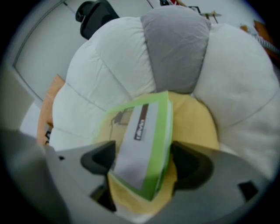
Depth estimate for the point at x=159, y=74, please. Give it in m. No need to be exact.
0.19 meters
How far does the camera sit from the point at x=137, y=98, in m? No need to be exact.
0.27 meters
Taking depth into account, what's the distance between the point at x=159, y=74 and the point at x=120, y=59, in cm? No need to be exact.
14 centimeters
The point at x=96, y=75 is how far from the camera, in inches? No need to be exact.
8 inches
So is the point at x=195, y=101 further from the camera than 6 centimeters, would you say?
Yes
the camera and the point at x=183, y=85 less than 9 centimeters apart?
No
